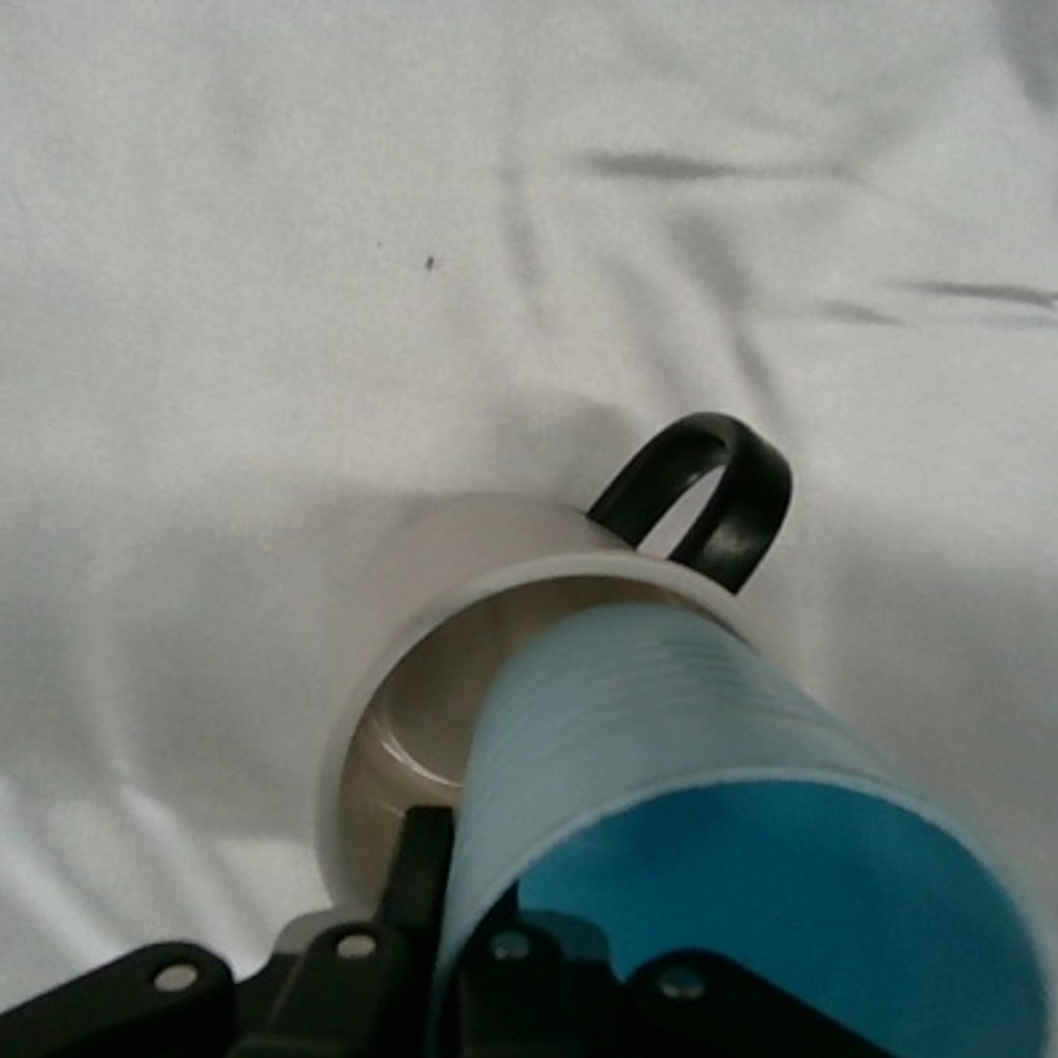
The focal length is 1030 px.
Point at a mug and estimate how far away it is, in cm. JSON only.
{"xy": [442, 657], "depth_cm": 26.1}
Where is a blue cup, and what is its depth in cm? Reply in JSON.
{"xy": [809, 857], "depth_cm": 17.6}
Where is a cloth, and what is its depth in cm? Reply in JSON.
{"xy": [152, 224], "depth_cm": 23.8}
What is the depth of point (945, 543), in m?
0.292
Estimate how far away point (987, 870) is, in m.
0.126
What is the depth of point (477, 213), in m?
0.251
